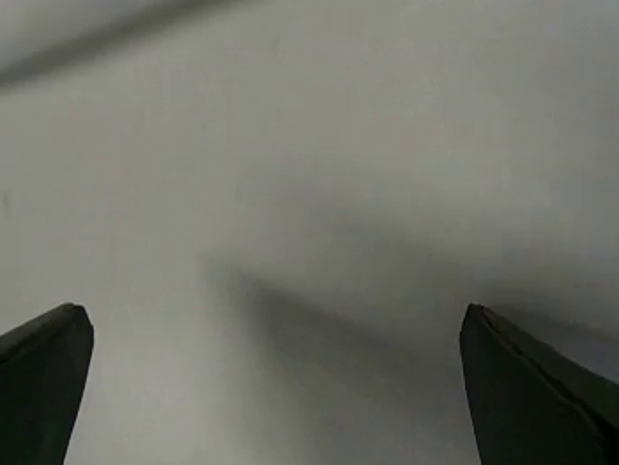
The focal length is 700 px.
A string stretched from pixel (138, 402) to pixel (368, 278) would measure 11cm.
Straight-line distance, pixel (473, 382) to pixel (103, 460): 16cm.
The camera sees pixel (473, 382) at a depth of 14cm.
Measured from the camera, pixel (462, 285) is 15cm away.
